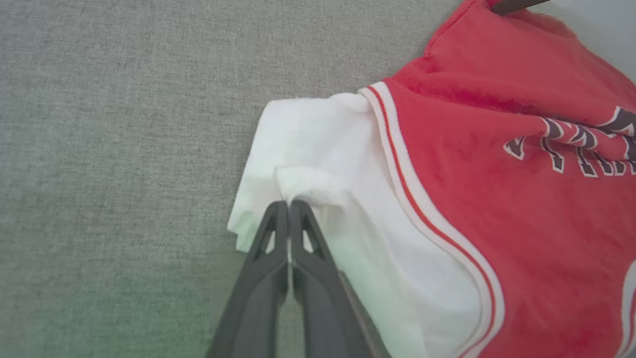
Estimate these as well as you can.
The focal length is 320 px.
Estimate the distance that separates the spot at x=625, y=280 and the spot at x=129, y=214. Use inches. 9.3 inches
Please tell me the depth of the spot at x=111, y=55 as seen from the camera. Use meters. 0.136 meters
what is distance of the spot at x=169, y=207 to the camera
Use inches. 4.9 inches
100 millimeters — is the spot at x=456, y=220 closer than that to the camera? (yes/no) no
